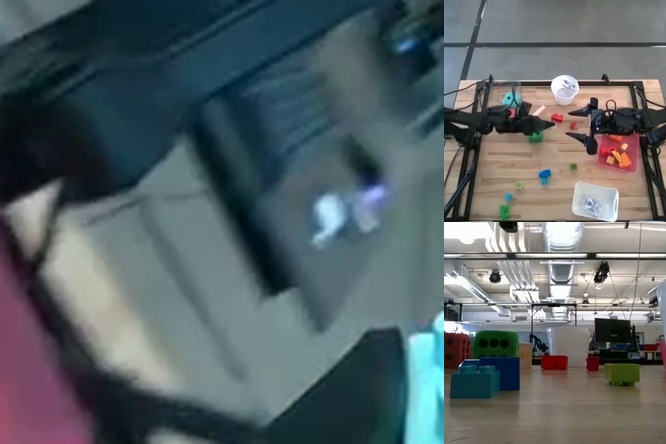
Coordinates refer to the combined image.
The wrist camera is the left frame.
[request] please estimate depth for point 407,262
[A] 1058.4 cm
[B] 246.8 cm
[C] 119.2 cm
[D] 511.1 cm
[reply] [D] 511.1 cm
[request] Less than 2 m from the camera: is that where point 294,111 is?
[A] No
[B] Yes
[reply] [B] Yes
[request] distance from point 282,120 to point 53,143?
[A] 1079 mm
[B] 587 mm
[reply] [B] 587 mm
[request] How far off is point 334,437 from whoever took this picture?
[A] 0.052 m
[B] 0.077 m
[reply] [B] 0.077 m
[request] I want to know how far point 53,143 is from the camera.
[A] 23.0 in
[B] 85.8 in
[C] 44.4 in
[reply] [A] 23.0 in
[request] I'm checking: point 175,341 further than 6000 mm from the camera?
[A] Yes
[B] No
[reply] [B] No
